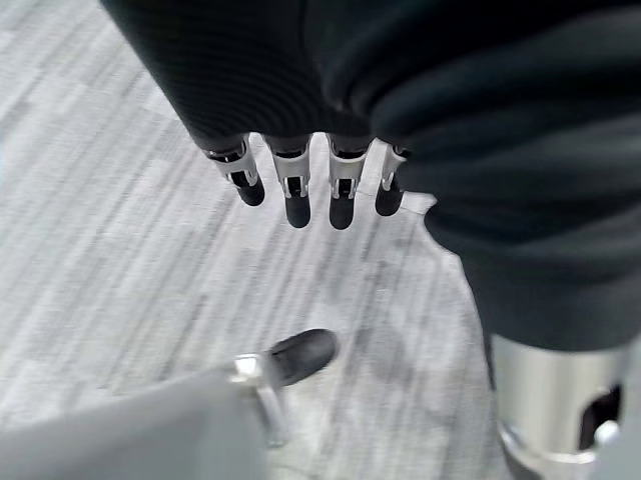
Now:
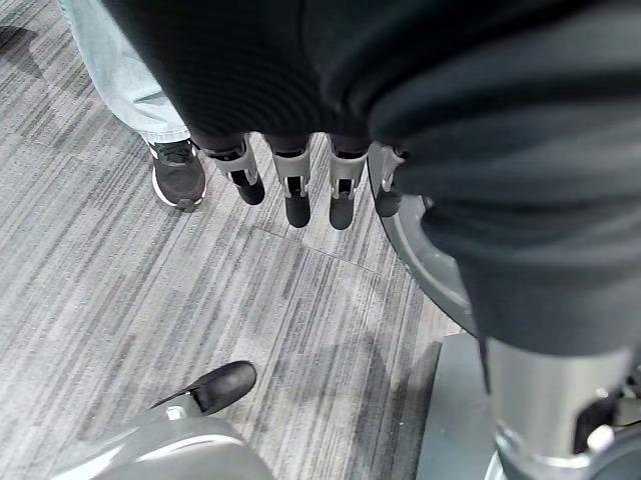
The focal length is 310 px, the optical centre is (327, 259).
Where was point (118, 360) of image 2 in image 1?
[190, 321]
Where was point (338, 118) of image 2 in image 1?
on the gripper
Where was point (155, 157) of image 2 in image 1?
hidden
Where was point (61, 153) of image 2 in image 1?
[128, 103]
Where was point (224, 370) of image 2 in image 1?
[304, 337]
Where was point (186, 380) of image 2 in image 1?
[261, 346]
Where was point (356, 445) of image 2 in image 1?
[452, 431]
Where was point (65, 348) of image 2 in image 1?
[136, 306]
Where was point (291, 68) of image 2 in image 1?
on the gripper
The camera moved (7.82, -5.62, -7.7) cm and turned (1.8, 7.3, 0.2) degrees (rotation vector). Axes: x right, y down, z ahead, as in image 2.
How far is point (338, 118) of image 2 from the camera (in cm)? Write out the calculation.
In image 1: it moves with the camera, so can't triangulate
Depth by eye: about 6.9 cm
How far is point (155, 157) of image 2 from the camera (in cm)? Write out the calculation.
In image 1: hidden, so can't triangulate
Depth by eye: about 54.8 cm
